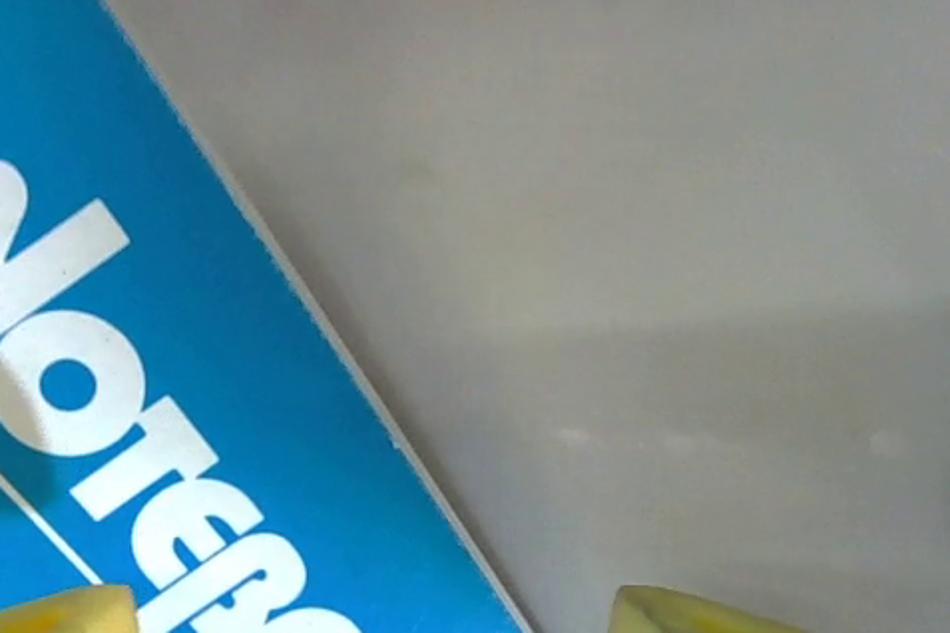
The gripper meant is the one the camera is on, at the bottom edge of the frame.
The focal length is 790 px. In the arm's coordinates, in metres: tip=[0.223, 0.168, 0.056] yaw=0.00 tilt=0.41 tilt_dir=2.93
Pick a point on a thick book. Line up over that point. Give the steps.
Thick book: pixel (34, 367)
Where the gripper would land: (475, 460)
Gap right in the picture: about -0.040 m
Gap up in the picture: about 0.030 m
Picture right, in the arm's axes = (cos(yaw), sin(yaw)) = (cos(0.00), sin(0.00)) = (1.000, 0.000)
Picture up, in the arm's axes = (-sin(yaw), cos(yaw)) = (0.000, 1.000)
Move = gap right * picture right + gap up * picture up = -0.040 * (1.000, 0.000) + 0.030 * (0.000, 1.000) = (-0.040, 0.030) m
Goal = tip + move = (0.223, 0.168) + (-0.040, 0.030) = (0.183, 0.198) m
Length of the move = sqrt((-0.040)^2 + 0.030^2) = 0.050 m
Lined up before moving (within 0.02 m)? 0.050 >= 0.02, so no
